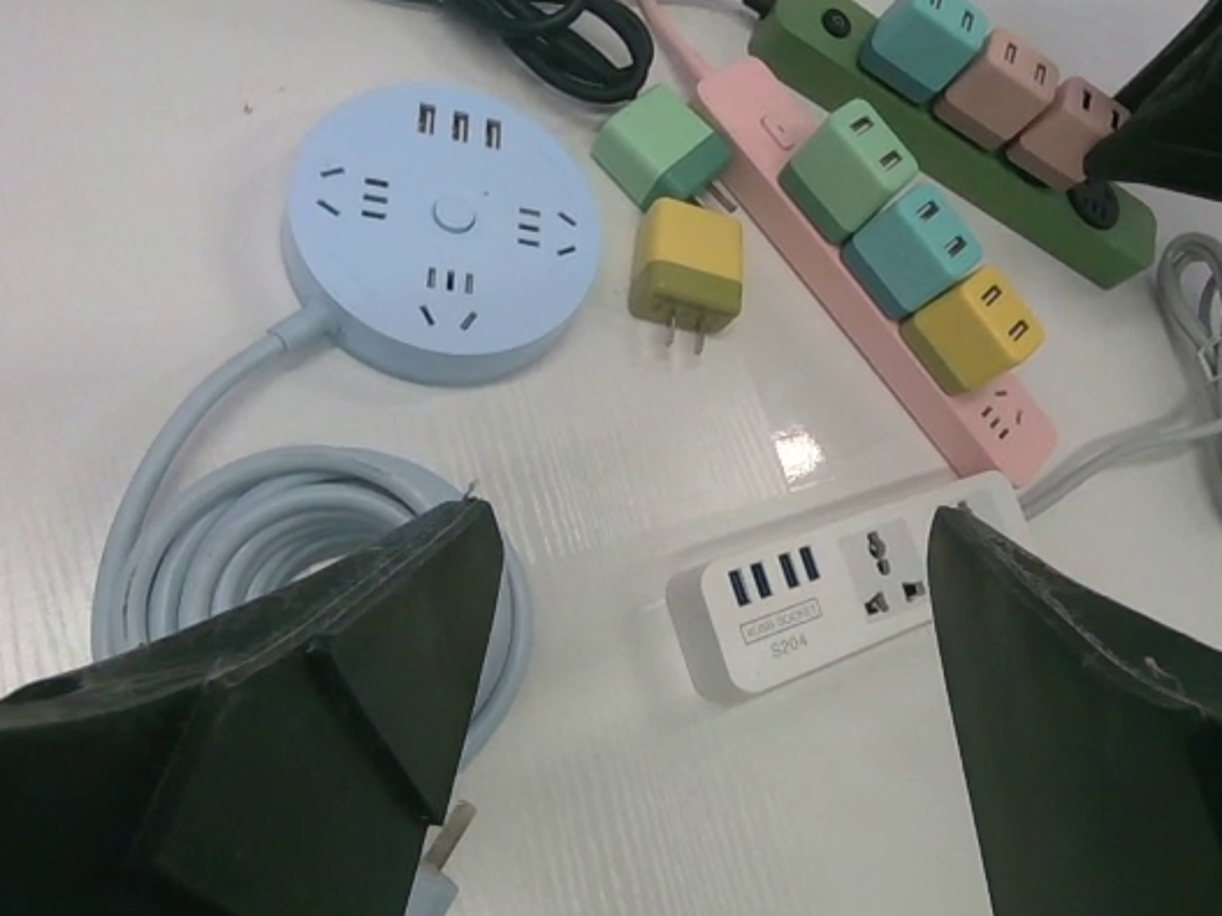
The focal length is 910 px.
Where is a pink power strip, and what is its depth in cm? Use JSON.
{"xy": [752, 119], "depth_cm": 39.8}
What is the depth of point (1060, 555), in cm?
43.7
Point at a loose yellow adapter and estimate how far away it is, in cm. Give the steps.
Position in the image: (687, 267)
Edge pixels: (681, 328), (696, 204)
Apparent span = √((696 - 681)² + (328 - 204)²) = 125 px
True span ≈ 5.0 cm
Depth = focal length · true span / apparent span = 910 · 5.0 / 125 = 36.4 cm
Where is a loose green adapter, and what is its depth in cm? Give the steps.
Position in the image: (664, 154)
Edge pixels: (619, 111), (701, 193)
Apparent span = √((701 - 619)² + (193 - 111)²) = 116 px
True span ≈ 4.7 cm
Depth = focal length · true span / apparent span = 910 · 4.7 / 116 = 36.9 cm
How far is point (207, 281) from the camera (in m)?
0.302
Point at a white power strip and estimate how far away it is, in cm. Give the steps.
Position in the image: (847, 583)
Edge pixels: (828, 522), (876, 643)
Apparent span = √((876 - 828)² + (643 - 522)²) = 130 px
True span ≈ 4.8 cm
Depth = focal length · true span / apparent span = 910 · 4.8 / 130 = 33.6 cm
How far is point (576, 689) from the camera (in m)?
0.316
